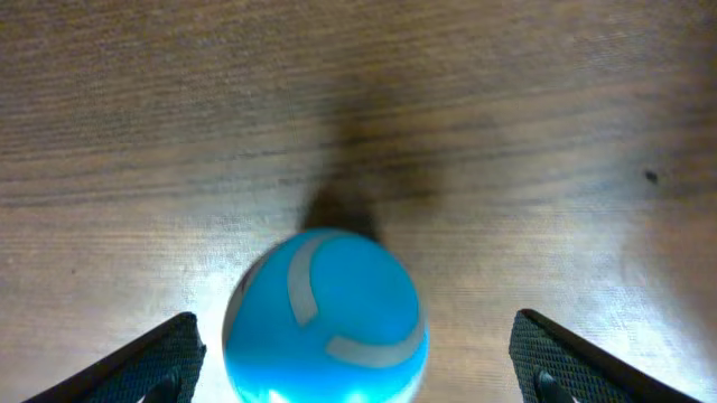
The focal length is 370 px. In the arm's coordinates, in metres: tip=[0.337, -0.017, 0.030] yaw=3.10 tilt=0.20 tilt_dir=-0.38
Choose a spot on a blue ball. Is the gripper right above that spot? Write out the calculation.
Blue ball: pixel (327, 328)
Spot straight below the gripper: (356, 330)
Error right in the picture ≈ -0.005 m
Error up in the picture ≈ 0.007 m
Picture right, in the arm's axes = (cos(yaw), sin(yaw)) = (cos(3.10), sin(3.10)) = (-0.999, 0.042)
Picture up, in the arm's axes = (-sin(yaw), cos(yaw)) = (-0.042, -0.999)
Move = error right × picture right + error up × picture up = -0.005 × (-0.999, 0.042) + 0.007 × (-0.042, -0.999) = (0.005, -0.007) m
Goal = tip + move = (0.337, -0.017) + (0.005, -0.007) = (0.342, -0.024) m
Distance to move = √(0.005² + (-0.007)²) = 0.009 m
Lined up (within 0.02 m)? 0.009 < 0.02, so yes
